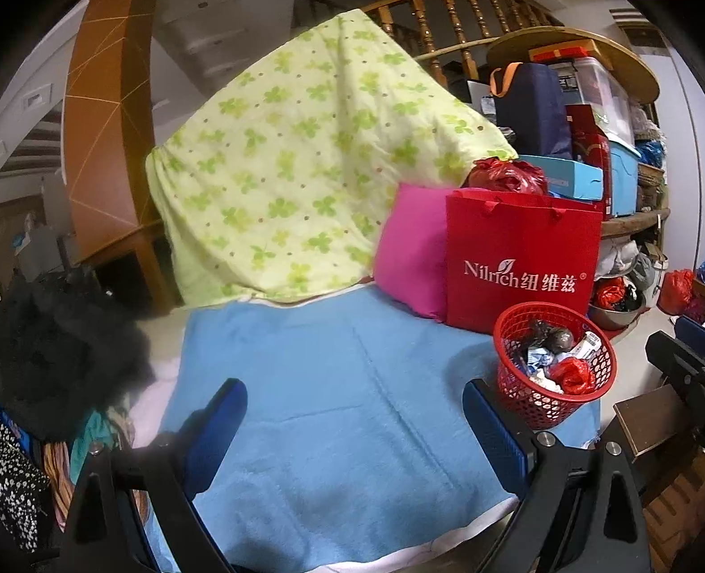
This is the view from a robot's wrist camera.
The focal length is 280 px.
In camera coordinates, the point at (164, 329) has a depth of 83.4 centimeters.
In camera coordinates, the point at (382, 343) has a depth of 66.8 centimeters.
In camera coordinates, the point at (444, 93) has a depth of 83.1 centimeters.
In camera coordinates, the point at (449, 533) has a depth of 25.7 centimeters.
